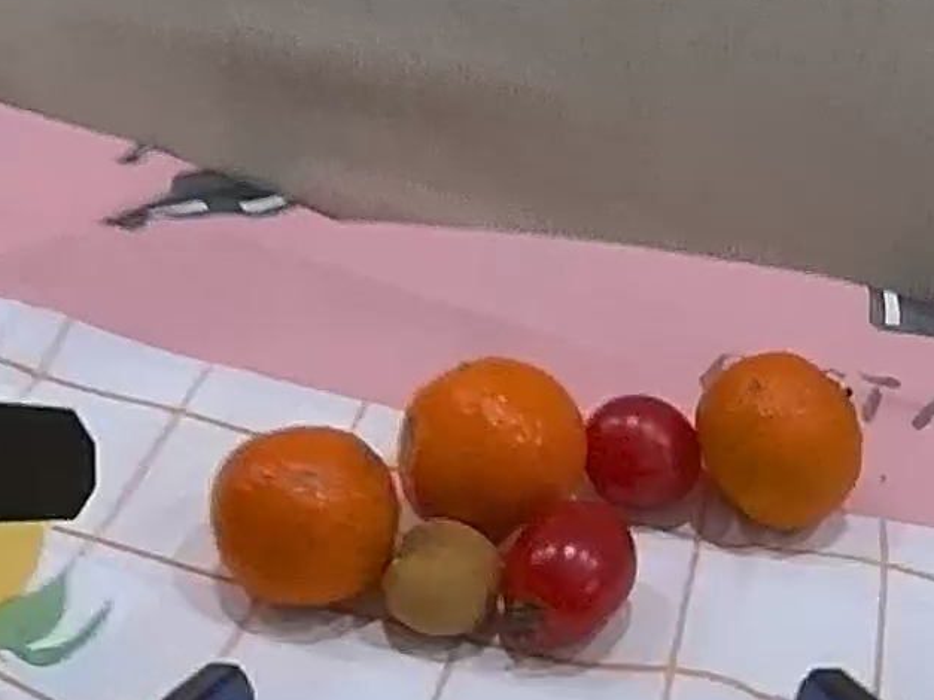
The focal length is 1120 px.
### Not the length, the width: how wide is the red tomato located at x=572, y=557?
Roughly 0.029m

